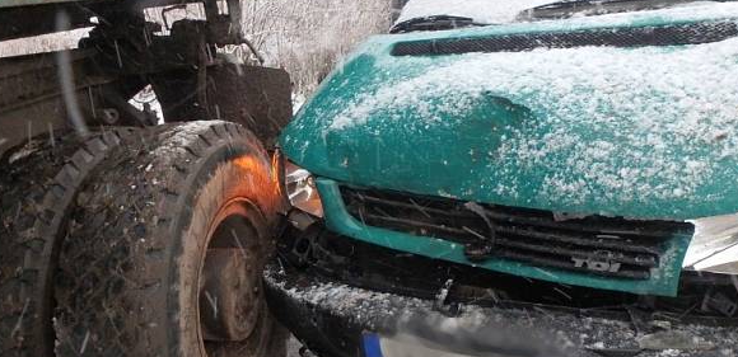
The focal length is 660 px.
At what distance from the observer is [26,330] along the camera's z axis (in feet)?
6.24

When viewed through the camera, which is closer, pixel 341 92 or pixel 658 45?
pixel 658 45

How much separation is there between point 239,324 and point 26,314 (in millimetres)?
735

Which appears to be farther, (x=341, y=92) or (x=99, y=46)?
(x=99, y=46)

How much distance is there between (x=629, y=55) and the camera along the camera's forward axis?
6.48 feet

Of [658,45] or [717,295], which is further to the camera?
[658,45]

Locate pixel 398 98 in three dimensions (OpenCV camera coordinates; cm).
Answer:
(10, -26, 217)

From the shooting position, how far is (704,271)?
1.64m

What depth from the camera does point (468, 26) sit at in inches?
106

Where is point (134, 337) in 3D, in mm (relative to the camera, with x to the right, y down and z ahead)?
(-653, 443, 1867)

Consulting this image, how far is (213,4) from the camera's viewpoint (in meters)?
3.39

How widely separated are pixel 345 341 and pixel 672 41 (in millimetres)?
1365

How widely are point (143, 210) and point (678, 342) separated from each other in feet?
4.89

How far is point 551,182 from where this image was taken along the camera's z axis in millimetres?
1749

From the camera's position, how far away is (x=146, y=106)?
3605 mm

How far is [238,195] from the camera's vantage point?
95.0 inches

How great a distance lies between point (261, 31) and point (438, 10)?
6809mm

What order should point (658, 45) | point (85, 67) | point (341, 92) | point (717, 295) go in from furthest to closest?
1. point (85, 67)
2. point (341, 92)
3. point (658, 45)
4. point (717, 295)

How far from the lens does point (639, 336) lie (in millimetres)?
1622

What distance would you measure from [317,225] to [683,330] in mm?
1244

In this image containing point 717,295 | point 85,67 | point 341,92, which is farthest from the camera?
point 85,67

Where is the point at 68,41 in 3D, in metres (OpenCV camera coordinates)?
(-3.83, -1.75, 8.50)

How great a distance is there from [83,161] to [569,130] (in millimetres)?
1479
